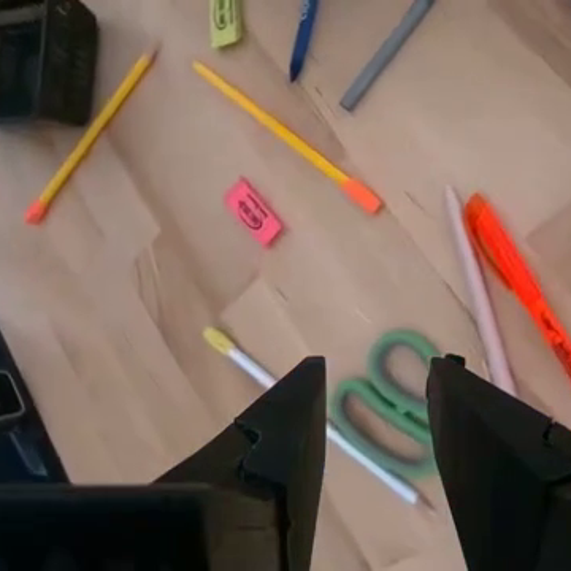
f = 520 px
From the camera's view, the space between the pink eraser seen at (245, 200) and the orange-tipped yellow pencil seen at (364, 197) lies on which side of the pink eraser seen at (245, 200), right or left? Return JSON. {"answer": "right"}
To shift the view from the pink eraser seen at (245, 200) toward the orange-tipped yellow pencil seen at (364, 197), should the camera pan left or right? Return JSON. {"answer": "right"}
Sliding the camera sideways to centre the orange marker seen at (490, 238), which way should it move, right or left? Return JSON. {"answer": "right"}
